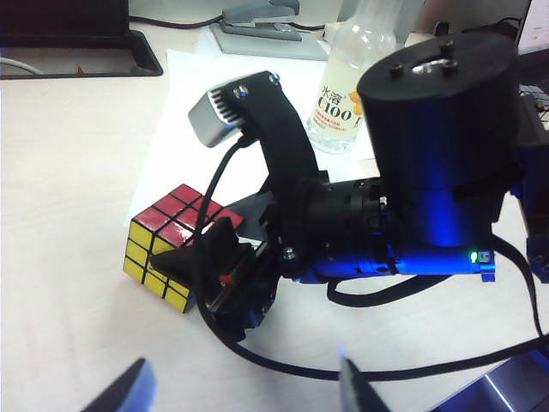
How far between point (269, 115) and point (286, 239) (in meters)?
0.07

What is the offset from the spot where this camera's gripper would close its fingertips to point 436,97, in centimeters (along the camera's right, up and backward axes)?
(6.6, 7.9, -5.0)

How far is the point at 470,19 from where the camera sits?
906 millimetres

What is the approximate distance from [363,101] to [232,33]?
51.3 cm

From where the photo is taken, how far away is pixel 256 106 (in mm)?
206

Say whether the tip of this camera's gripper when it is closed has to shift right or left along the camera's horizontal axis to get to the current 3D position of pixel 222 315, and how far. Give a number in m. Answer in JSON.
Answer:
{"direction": "left", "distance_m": 0.022}

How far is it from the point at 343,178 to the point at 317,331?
19.5cm

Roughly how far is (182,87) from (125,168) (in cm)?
16.3

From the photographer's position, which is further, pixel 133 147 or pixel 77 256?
pixel 133 147

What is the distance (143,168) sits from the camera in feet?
1.25

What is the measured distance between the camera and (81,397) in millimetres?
239

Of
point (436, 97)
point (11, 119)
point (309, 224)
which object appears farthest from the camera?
point (11, 119)

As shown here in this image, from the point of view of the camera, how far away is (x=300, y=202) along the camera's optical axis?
21.7 centimetres

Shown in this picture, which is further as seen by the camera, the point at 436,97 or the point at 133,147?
the point at 133,147

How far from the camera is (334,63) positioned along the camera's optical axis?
1.337 feet

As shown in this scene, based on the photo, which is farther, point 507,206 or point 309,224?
point 507,206

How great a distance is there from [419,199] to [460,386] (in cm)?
21.2

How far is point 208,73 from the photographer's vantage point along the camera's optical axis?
1.729 ft

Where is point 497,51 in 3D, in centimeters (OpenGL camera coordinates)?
(8.3, 6.0, -15.0)

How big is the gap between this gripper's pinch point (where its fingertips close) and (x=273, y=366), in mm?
200

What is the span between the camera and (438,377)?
1.016 ft

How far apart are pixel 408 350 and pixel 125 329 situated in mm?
220

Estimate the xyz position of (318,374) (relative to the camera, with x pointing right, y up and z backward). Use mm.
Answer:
(27, -122, -283)

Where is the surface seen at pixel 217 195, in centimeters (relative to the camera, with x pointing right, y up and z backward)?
(-6.3, 1.1, -37.9)

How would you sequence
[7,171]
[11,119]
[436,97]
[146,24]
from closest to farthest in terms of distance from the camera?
[436,97], [7,171], [11,119], [146,24]

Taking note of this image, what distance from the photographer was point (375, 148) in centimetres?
17.9

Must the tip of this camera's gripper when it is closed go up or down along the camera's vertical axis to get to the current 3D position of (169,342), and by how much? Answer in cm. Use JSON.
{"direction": "down", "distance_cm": 5.8}
